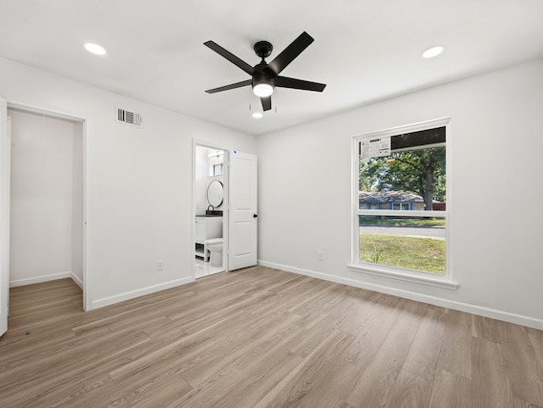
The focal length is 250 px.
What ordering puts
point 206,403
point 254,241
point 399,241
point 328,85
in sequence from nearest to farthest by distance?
point 206,403
point 328,85
point 399,241
point 254,241

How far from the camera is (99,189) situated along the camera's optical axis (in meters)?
2.84

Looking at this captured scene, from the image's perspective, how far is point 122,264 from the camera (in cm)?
303

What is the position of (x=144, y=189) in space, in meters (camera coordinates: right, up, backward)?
(-1.72, 0.19, -3.25)

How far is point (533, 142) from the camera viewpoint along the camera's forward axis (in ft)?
8.18

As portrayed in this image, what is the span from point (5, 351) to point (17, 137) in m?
3.18

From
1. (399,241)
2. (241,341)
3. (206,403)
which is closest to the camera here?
(206,403)

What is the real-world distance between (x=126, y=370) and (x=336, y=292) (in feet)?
8.32

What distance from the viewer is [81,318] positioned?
8.29 feet

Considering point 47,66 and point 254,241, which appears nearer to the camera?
point 47,66

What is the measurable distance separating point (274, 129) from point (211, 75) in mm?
2069

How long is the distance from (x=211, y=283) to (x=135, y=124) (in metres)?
2.47

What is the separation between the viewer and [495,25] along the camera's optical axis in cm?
199

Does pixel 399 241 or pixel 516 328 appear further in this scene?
pixel 399 241

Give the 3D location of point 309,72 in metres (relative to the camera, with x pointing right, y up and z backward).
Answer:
(0.39, 1.38, -2.60)

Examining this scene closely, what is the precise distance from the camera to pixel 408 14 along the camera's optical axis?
187cm

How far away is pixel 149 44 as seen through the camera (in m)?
2.14

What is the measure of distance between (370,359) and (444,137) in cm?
265

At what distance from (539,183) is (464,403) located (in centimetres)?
220

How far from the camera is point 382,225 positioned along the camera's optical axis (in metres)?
3.53

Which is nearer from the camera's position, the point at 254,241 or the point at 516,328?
the point at 516,328

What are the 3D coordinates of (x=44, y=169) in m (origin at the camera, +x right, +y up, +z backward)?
(-3.61, 0.54, -3.77)

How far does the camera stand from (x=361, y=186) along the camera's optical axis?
12.2 feet
